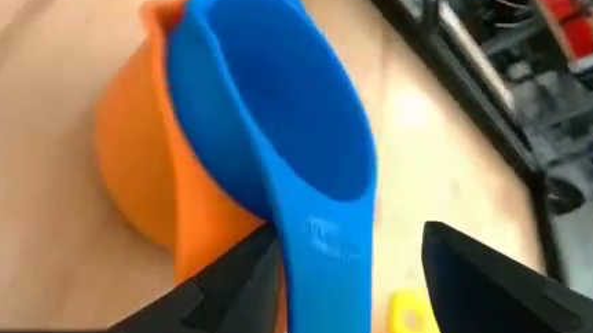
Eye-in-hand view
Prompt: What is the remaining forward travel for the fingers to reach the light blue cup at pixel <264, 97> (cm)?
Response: Looks like 7.3 centimetres.

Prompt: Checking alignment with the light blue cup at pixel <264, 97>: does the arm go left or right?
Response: I'm going with left.

